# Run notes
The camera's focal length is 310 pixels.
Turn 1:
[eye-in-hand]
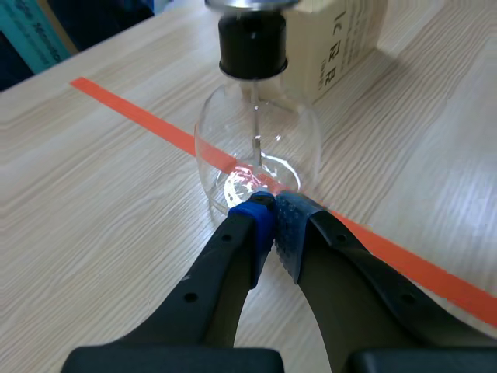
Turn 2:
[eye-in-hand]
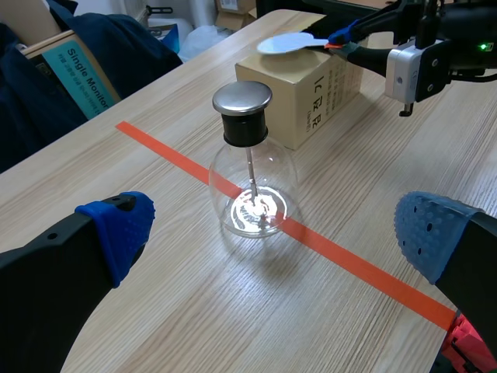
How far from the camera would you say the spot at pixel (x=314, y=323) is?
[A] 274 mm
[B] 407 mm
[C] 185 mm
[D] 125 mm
[A] 274 mm
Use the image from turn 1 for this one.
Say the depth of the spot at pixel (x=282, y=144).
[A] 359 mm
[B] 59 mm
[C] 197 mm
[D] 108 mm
[C] 197 mm
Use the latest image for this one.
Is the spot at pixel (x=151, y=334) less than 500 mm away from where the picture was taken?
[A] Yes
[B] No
[A] Yes
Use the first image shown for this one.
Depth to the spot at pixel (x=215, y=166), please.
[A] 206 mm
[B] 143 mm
[A] 206 mm
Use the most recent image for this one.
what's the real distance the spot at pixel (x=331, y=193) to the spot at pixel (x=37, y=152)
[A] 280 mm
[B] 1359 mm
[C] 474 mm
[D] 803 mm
[C] 474 mm
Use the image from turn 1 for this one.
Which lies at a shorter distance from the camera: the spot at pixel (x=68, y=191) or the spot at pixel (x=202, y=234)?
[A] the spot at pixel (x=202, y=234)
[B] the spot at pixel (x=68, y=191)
[A] the spot at pixel (x=202, y=234)
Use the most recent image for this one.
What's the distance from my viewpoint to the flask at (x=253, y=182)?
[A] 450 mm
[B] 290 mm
[B] 290 mm
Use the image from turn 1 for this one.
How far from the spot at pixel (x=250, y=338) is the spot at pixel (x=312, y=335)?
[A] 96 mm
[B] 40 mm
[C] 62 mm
[B] 40 mm
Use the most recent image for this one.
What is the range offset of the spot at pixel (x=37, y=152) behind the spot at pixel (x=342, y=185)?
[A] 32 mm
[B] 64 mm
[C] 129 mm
[C] 129 mm
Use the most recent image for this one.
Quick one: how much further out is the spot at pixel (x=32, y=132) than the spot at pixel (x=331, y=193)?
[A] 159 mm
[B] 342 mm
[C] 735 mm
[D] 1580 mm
[A] 159 mm
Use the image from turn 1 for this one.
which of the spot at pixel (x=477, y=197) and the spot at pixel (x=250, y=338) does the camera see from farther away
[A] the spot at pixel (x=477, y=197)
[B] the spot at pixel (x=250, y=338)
[A] the spot at pixel (x=477, y=197)
